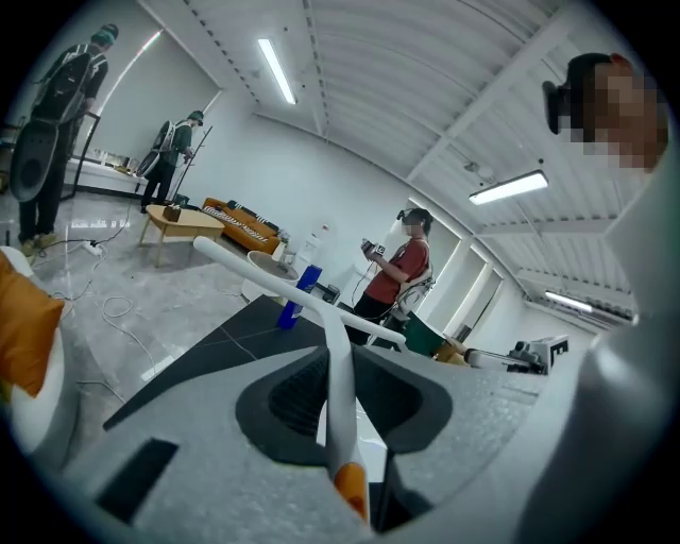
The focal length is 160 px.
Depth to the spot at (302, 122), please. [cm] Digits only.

261

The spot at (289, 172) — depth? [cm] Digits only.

292

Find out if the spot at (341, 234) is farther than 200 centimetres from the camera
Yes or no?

Yes

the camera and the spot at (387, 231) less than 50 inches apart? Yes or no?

No

